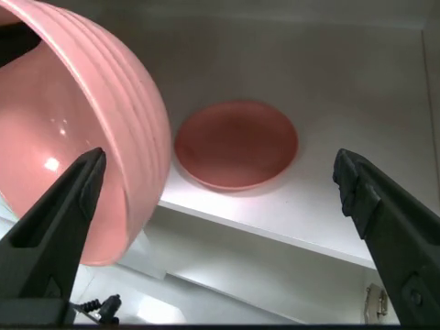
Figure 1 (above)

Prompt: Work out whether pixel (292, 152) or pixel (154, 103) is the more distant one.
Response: pixel (292, 152)

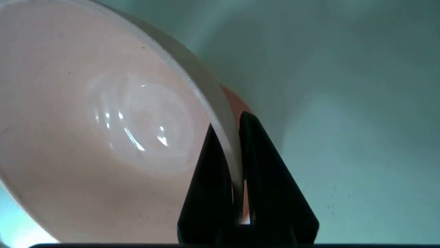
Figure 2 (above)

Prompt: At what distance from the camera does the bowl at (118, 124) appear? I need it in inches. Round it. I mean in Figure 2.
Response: 6

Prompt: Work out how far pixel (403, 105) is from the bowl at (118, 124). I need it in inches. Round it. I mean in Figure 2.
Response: 8

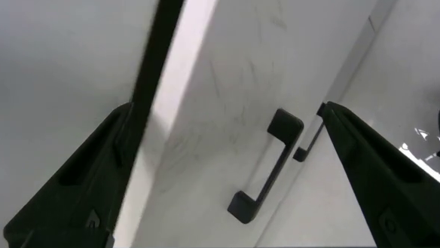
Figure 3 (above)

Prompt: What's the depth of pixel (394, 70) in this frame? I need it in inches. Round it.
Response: 19

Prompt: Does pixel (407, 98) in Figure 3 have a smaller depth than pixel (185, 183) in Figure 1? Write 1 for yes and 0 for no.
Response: 0

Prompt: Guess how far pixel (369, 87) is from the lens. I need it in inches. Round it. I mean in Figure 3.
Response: 20

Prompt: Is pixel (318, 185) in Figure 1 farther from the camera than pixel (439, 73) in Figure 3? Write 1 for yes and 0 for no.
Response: 0

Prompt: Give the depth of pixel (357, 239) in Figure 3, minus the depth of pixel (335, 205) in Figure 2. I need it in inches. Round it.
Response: 15

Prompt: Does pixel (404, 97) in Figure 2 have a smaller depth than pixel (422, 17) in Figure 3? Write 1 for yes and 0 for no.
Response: 1

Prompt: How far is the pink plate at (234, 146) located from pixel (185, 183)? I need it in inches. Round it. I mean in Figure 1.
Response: 3

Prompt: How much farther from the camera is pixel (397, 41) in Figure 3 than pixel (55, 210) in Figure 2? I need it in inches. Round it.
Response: 13

